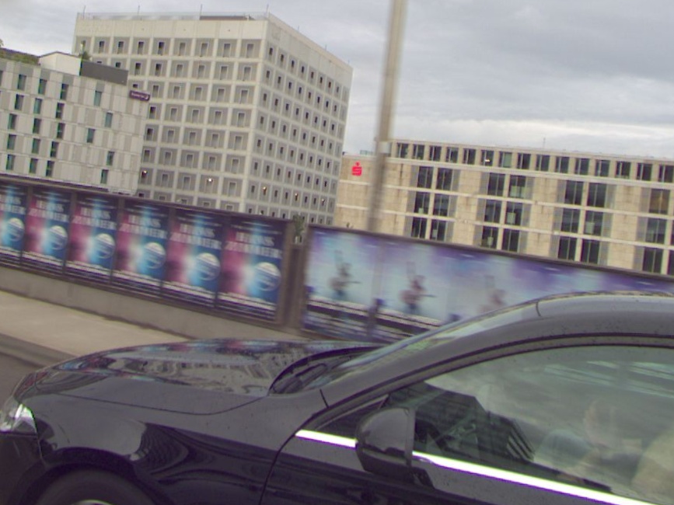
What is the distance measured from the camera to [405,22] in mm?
6983

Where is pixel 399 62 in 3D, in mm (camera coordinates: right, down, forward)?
(560, -1660, 6960)

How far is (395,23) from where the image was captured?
6836mm

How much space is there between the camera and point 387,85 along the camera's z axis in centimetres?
684

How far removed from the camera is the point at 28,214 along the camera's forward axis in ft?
25.8

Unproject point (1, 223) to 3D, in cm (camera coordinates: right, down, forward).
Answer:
(-366, -30, 801)

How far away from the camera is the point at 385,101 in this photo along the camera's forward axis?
684cm

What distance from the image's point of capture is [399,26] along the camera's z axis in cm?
682

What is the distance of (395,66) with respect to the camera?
684 cm

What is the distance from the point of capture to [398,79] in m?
6.88

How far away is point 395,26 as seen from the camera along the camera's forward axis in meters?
6.83
